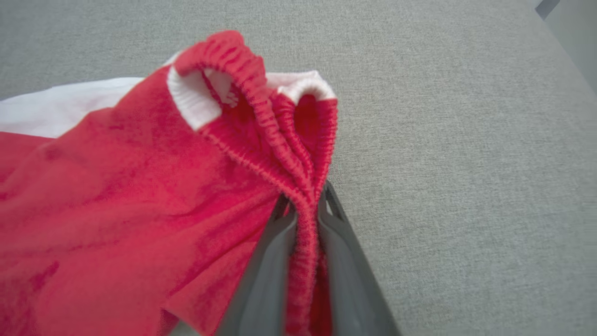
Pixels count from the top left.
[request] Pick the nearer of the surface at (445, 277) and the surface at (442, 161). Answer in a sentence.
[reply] The surface at (445, 277) is the nearer one.
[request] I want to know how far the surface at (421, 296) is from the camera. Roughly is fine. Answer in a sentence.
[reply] I'd say 13 centimeters.
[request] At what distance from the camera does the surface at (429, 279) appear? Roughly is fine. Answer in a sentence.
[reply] It's about 13 centimeters away.
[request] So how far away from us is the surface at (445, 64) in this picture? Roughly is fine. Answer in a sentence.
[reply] It's about 19 centimeters away.
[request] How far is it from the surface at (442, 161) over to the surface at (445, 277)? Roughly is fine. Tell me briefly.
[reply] Somewhere around 7 centimeters.
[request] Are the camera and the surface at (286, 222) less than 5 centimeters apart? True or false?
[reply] False
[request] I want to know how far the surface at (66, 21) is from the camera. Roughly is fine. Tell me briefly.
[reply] Depth: 20 centimeters.
